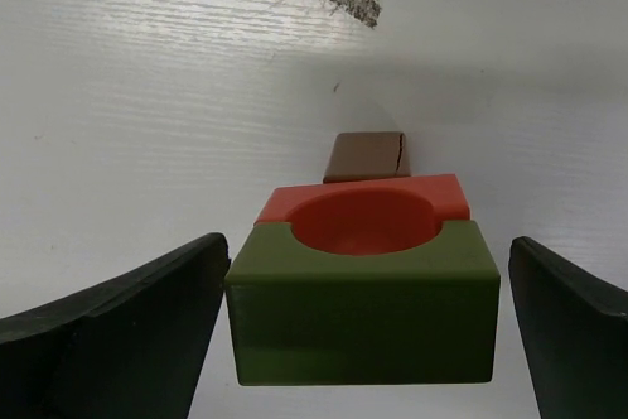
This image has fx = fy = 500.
To get to the brown block near (365, 155), what vertical direction in the photo does the green block near (409, 316) need to move in?
Answer: up
State whether the gripper appears to the left or right of the green block near (409, 316) in the photo.
Answer: left
which direction in depth does the green block near (409, 316) travel to get to the brown block near (365, 155): farther from the camera or closer to it?
Answer: farther
